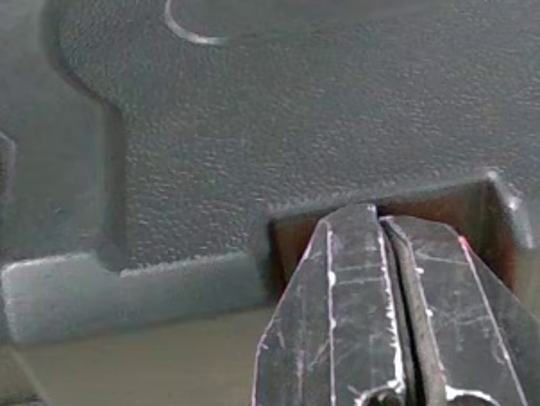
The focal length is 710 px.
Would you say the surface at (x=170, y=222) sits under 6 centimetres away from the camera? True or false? false
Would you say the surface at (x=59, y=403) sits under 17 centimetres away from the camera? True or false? true
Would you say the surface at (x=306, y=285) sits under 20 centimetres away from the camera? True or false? true
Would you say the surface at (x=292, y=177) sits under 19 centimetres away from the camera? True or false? true
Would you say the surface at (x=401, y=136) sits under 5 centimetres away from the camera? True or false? false
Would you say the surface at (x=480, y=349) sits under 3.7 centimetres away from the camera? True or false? false
